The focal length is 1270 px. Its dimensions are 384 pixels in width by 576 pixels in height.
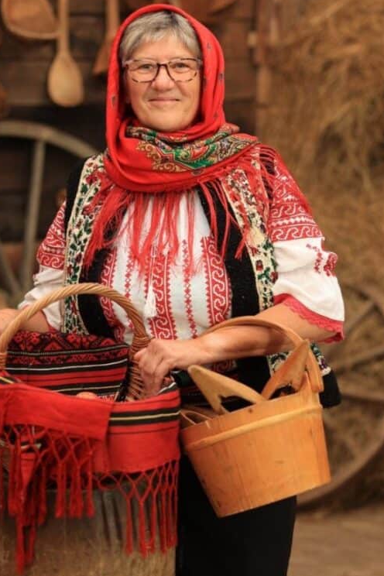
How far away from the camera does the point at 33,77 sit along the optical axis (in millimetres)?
4378

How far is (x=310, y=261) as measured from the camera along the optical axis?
214 centimetres

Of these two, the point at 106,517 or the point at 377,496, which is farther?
the point at 377,496

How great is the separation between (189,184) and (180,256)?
130mm

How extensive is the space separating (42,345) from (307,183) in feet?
9.45

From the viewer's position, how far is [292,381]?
200 centimetres

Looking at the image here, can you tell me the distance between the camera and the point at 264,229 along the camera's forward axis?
7.16 ft

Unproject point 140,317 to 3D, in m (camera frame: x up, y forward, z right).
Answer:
(-0.05, 2.06, -0.08)

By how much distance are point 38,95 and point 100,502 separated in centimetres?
269

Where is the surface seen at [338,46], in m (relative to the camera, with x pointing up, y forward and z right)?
(0.91, 4.84, 0.55)

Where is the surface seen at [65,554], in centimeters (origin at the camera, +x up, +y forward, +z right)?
(-41, 192, -19)

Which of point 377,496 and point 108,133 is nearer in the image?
point 108,133

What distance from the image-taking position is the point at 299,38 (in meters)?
4.92

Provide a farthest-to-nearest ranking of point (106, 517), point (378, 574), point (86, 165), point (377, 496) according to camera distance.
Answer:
point (377, 496) → point (378, 574) → point (86, 165) → point (106, 517)

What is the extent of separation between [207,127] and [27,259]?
231cm

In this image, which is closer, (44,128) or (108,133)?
(108,133)

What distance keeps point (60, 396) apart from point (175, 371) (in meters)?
0.35

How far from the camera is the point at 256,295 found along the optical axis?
2.16m

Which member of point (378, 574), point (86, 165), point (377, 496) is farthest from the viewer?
point (377, 496)

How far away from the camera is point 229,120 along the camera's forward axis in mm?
4807

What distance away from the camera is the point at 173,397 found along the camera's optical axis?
6.38 feet

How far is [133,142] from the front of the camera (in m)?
2.19

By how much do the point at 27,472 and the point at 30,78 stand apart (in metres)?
2.72
